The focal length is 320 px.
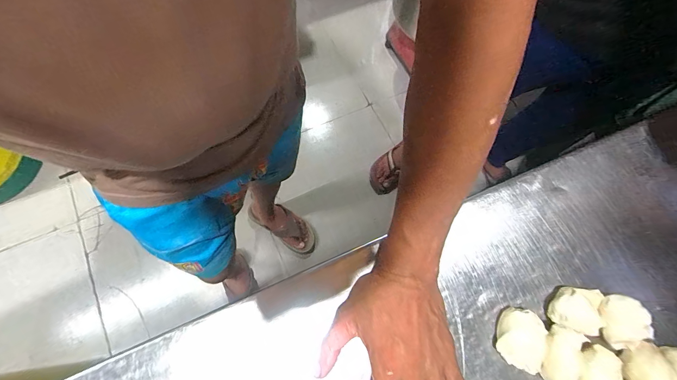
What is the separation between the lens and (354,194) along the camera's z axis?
4.076ft

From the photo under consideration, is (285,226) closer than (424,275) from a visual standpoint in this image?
No

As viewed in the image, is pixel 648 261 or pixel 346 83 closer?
pixel 648 261

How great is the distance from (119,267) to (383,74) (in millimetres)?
1273

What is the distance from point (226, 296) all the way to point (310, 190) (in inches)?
18.86

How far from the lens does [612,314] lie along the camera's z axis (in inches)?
12.23

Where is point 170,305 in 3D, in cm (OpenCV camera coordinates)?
(-56.3, 38.6, 106.2)

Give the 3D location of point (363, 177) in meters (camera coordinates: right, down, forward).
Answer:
(0.098, -0.050, 1.255)

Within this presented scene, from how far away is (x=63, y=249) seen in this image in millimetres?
1078

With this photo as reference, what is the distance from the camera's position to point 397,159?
3.984 ft

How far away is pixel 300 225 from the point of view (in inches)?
44.70

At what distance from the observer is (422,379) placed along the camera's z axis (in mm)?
270

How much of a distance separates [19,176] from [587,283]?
1580 mm

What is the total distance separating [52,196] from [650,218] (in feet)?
5.169

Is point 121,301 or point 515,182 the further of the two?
point 121,301

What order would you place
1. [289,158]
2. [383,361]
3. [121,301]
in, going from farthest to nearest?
1. [121,301]
2. [289,158]
3. [383,361]

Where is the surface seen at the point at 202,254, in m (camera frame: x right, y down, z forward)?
(-0.239, 0.113, 0.558)

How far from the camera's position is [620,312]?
309 millimetres

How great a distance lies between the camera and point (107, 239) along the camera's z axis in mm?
1121

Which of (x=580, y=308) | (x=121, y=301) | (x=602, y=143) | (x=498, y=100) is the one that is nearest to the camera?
(x=498, y=100)

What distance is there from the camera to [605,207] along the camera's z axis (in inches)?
14.92

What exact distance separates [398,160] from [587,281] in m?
0.897

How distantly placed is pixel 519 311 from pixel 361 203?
0.917 m
